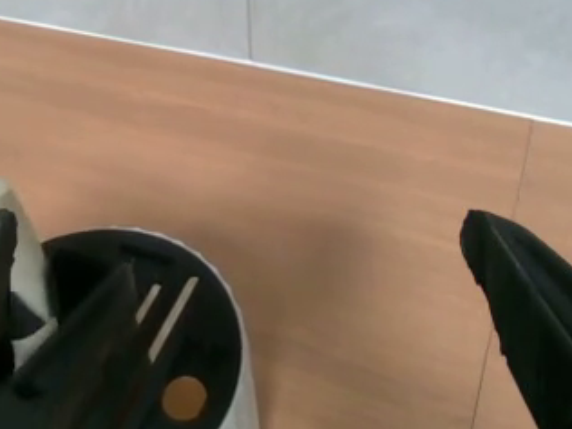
Give me the depth of the spot at pixel <257, 315>. Report lengths in meters. Digits only.
0.472
Looking at this photo, what's the depth of the spot at pixel <268, 4> in meters? Digits only.
0.616
What's the distance to the spot at pixel <221, 364> from the camera position in meters? Digits only.
0.276
i need the depth for the spot at pixel <379, 270>
Report lengths in meters. Digits only.
0.503
How far from the camera would you say the spot at pixel <221, 131> is in meters? Digits only.
0.612
For the spot at pixel <330, 125> and the spot at pixel <422, 417>, which is farther from the camera?
spot at pixel <330, 125>
Find the real distance, not the image one, between the spot at pixel <221, 131> and the spot at pixel <330, 125>. Report lengths in meters. Digits only.
0.110
How far is the spot at pixel <221, 364> located from the spot at pixel <257, 315> in meters? Digits only.
0.196
